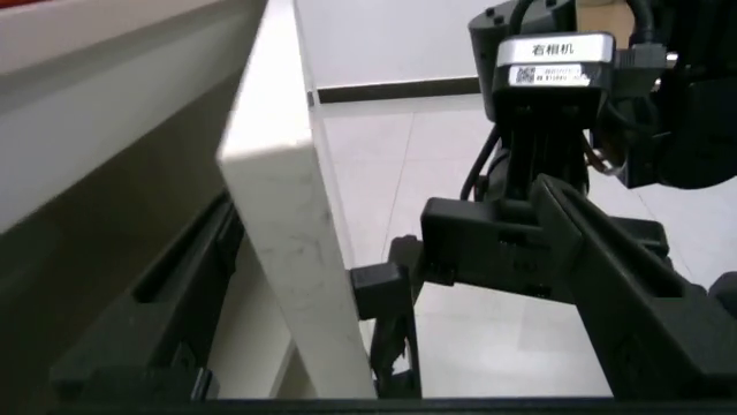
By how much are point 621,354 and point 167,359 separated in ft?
0.316

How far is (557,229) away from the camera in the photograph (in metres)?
0.111

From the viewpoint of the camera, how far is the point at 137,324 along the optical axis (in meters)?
0.073

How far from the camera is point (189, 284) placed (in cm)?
8.3

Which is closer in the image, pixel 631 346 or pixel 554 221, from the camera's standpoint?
pixel 631 346

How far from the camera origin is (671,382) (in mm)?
69

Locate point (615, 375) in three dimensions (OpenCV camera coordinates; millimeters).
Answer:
(57, 38, 86)

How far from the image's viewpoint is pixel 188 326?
8.1 centimetres

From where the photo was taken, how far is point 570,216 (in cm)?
10.5

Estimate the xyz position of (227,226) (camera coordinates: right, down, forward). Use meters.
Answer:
(-0.039, 0.004, 0.105)

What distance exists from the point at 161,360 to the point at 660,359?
9.5cm

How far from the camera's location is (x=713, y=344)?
0.222 ft

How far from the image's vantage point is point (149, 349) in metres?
0.068

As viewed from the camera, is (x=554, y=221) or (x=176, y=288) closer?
(x=176, y=288)

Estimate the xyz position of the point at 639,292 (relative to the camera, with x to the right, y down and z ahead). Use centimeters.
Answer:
(5.7, 1.7, 7.9)

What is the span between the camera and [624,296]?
0.082m

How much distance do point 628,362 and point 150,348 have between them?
0.098 m

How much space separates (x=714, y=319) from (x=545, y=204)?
5.3cm

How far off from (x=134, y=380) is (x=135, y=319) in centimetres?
1.5

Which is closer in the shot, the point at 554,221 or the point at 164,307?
the point at 164,307

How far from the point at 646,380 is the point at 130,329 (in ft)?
0.339
